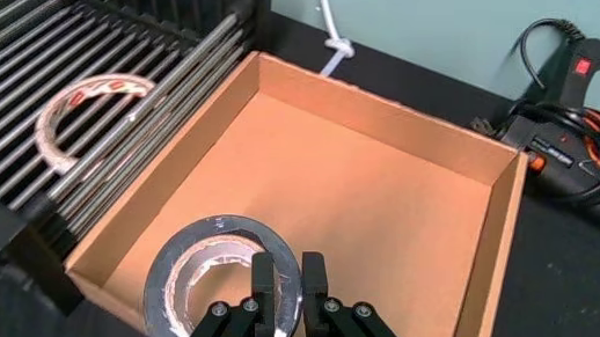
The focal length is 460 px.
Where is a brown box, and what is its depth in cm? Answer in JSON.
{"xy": [405, 198], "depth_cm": 30.4}
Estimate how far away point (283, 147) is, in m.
0.332
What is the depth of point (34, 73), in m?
0.380
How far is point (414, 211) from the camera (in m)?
0.297
